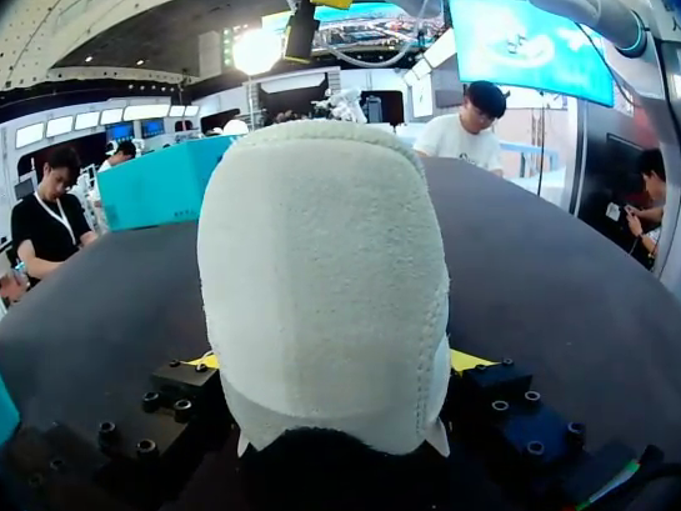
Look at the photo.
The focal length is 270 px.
(1) Please report the distance between the lens and point x=445, y=44. In metres, please. Leave out the unit.
Solution: 4.03
(2) Please report the distance between the lens and point x=480, y=276. In metres, please. Leave out the unit.
Solution: 0.21
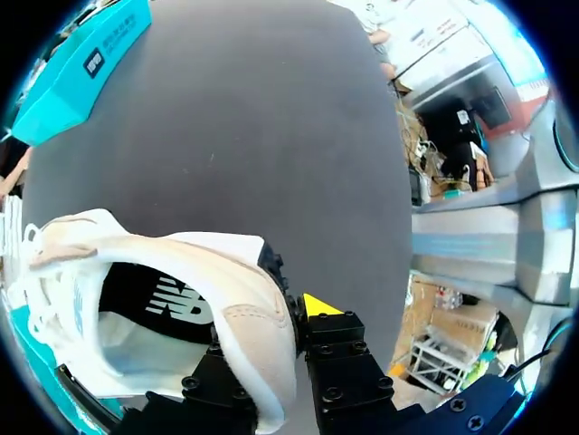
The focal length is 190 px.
(3) Please report the distance between the lens and point x=380, y=308. In metres, please. Leave out the unit.
Solution: 0.29
(4) Please report the distance between the lens and point x=164, y=159. In metres, please. Leave out the unit.
Solution: 0.21
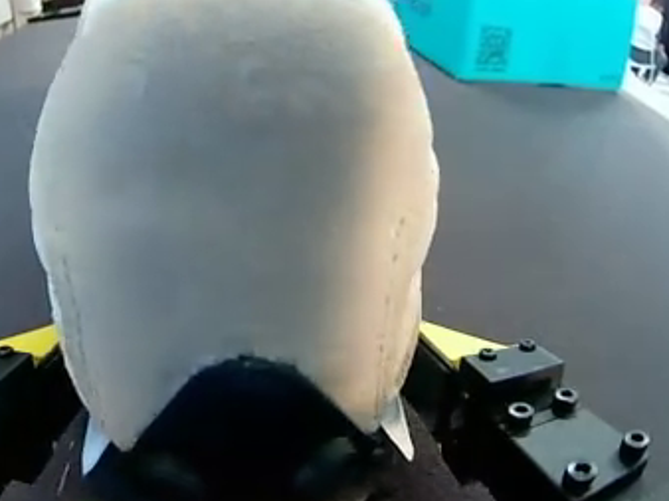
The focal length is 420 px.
(5) Please report the distance between the lens and point x=426, y=317. In metres, please. Leave out the unit.
Solution: 0.16
(6) Please report the distance between the lens and point x=466, y=286. In metres, please. Leave out the unit.
Solution: 0.18
